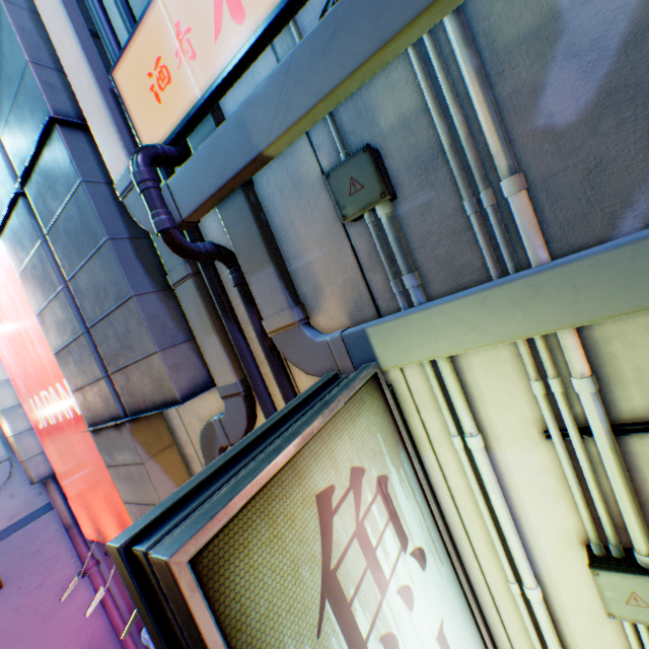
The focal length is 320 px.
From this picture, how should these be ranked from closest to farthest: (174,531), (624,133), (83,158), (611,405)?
(174,531)
(624,133)
(611,405)
(83,158)

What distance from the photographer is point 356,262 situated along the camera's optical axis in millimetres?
2105

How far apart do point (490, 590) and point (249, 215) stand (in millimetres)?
3054

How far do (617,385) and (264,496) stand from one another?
1723mm

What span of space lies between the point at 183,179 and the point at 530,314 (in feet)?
7.26

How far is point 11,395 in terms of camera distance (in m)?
6.00

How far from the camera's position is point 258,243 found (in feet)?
7.22

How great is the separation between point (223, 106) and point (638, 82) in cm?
229

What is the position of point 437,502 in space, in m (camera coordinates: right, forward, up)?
(0.79, 2.26, -1.24)

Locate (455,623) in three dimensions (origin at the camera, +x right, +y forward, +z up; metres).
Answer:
(0.73, 1.80, -1.66)

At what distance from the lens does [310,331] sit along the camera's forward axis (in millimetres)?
2227

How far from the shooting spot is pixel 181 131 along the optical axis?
2.17 m

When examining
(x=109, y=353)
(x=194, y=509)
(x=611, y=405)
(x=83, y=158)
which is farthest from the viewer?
(x=109, y=353)

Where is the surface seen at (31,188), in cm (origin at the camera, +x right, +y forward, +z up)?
(-280, 311, 131)

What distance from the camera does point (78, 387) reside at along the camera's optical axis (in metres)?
3.82

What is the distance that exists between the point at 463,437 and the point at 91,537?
724 centimetres

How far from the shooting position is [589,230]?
1.48 metres

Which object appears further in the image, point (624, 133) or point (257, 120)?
point (257, 120)

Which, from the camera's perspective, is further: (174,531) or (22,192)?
(22,192)

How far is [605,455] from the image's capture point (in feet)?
5.19

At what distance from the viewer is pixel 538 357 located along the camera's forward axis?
1719mm

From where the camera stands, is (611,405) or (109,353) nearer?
(611,405)

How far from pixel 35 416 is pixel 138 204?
554 cm
